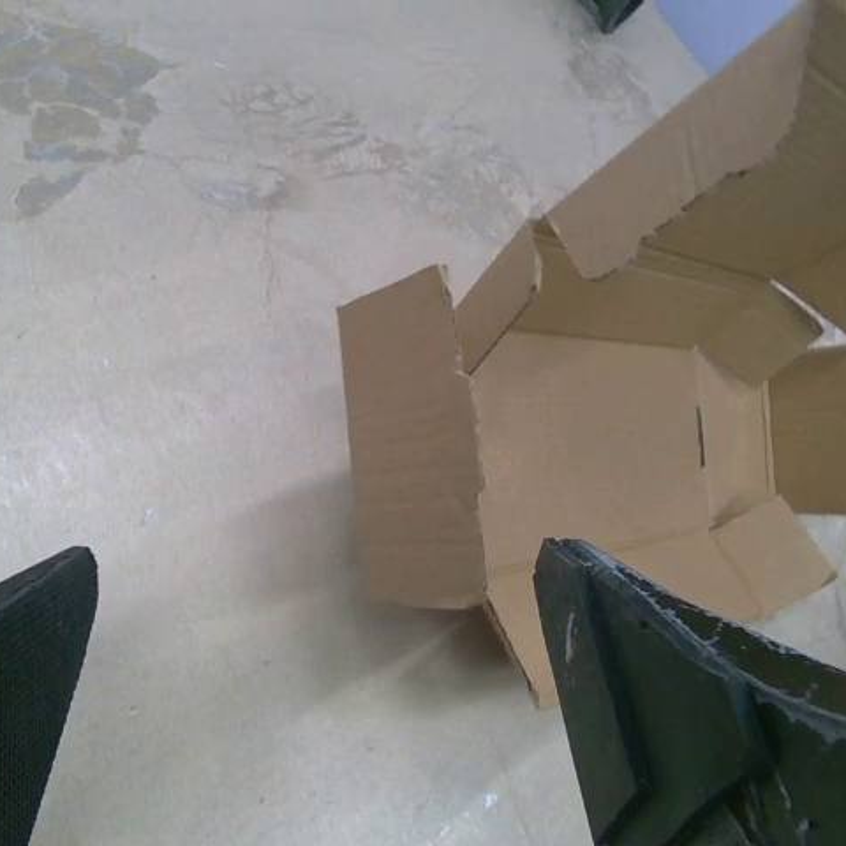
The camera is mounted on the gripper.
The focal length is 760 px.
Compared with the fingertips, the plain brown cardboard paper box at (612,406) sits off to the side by 11 cm right.
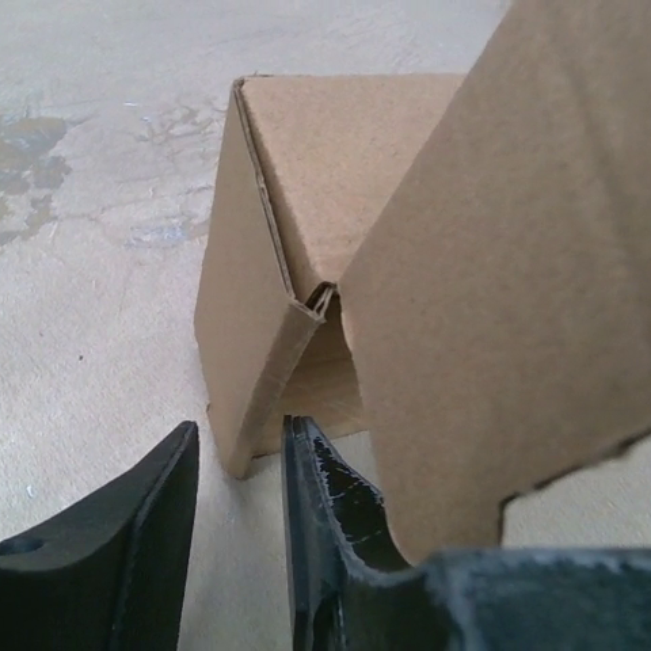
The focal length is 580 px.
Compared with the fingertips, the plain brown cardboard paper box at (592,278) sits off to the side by 4 cm right.
